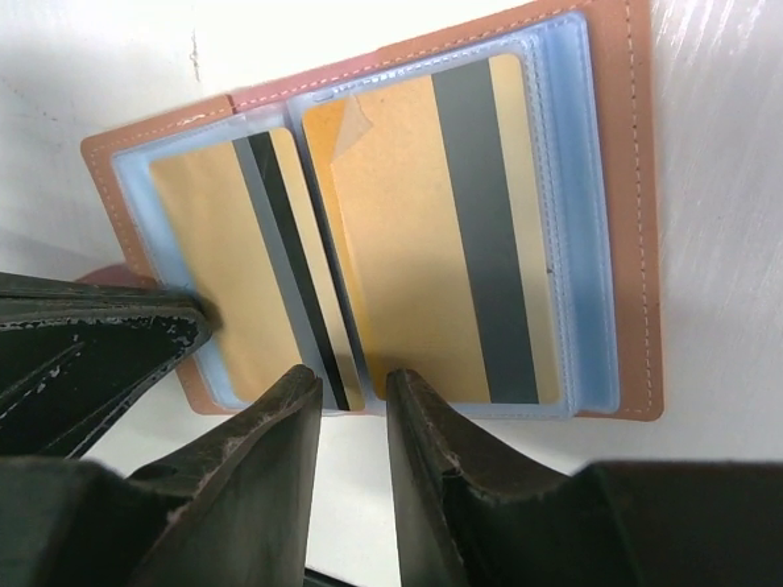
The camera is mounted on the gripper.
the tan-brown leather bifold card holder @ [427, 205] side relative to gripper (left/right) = right
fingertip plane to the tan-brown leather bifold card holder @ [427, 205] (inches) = 0.9
